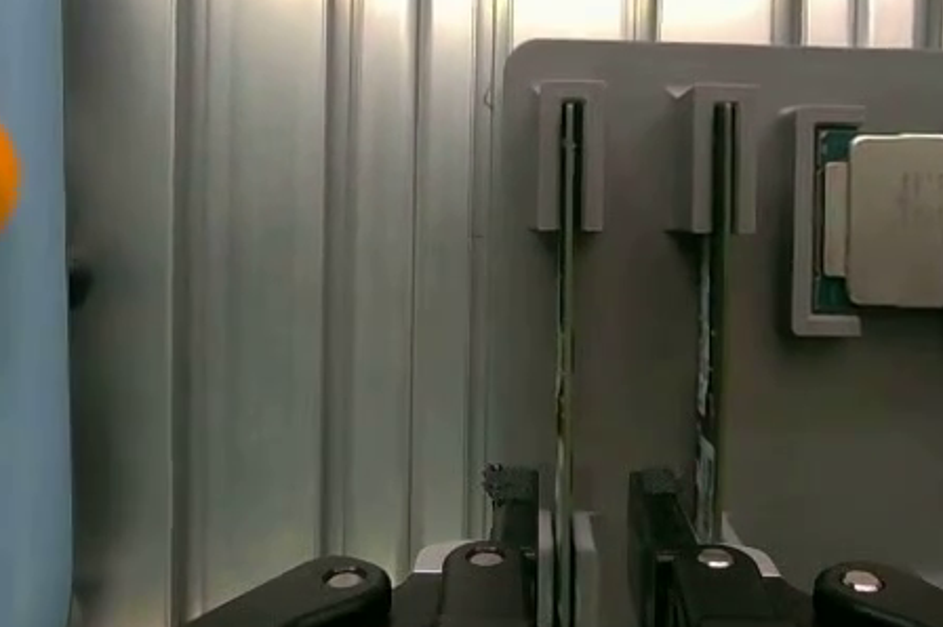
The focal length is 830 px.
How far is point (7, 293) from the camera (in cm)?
18.2
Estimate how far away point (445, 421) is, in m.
0.225
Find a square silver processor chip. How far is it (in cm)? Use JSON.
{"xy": [923, 198], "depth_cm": 20.6}
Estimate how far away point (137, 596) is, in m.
0.221
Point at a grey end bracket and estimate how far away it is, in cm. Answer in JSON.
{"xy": [811, 320], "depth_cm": 20.8}
